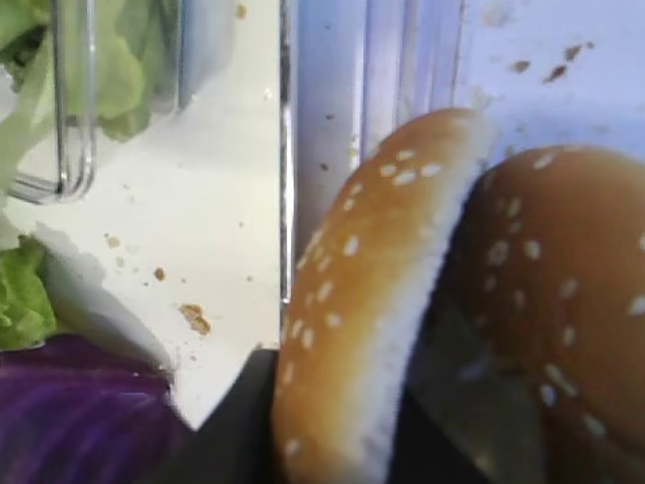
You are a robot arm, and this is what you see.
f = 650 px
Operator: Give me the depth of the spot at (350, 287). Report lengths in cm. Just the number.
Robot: 7.4
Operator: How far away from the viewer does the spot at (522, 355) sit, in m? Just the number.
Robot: 0.095
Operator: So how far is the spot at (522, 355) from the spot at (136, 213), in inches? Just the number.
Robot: 5.3
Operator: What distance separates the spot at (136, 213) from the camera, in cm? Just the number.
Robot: 19.7
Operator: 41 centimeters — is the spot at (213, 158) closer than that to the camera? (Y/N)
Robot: Y
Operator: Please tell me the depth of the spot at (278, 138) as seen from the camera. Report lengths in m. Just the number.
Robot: 0.171
